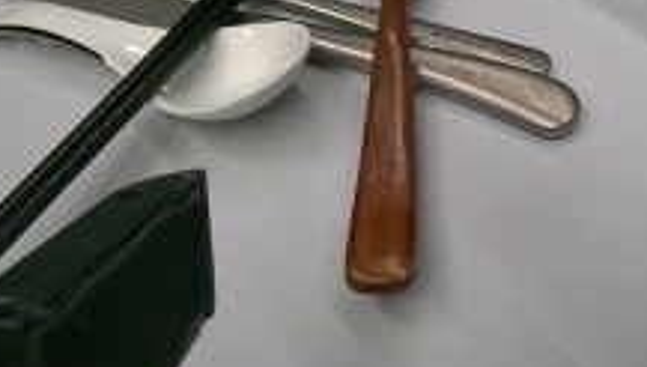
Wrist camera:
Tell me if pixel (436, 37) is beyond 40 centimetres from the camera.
No.

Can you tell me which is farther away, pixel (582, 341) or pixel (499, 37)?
Pixel (499, 37).

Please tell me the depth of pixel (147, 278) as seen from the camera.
7.7 centimetres.

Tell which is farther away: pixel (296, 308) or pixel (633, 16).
Pixel (633, 16).

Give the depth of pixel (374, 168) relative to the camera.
16.2 centimetres.

